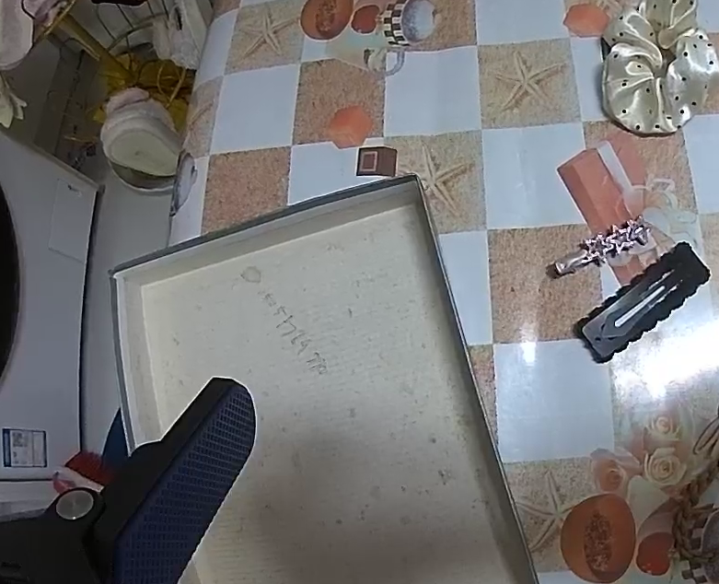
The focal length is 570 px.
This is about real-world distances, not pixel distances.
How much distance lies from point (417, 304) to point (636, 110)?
0.576 feet

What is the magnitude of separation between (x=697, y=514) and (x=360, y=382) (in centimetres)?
20.2

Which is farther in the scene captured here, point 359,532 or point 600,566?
point 359,532

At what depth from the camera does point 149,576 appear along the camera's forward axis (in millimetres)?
79

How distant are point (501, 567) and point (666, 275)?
18.7 cm

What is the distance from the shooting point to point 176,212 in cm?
38.9

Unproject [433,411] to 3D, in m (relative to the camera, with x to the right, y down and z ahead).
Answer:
(0.038, 0.065, 0.304)

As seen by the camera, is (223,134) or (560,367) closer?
(560,367)

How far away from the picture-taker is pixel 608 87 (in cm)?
29.9

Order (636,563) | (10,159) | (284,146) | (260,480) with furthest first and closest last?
(10,159) > (284,146) > (260,480) > (636,563)

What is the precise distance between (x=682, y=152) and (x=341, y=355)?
0.24 m

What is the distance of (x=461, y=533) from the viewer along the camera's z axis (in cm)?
28.7

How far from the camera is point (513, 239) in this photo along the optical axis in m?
0.31

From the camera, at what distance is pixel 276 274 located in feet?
1.13

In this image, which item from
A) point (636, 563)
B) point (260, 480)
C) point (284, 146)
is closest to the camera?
point (636, 563)

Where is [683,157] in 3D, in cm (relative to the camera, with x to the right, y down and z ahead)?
(19.1, -7.8, 29.1)

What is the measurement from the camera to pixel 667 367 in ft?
0.90

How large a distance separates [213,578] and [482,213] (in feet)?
0.93

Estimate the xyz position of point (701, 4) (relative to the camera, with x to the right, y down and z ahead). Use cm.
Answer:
(23.1, -19.9, 30.5)

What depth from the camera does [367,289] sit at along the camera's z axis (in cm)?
32.7

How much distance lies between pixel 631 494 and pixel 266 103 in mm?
338

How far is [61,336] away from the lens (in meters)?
0.98
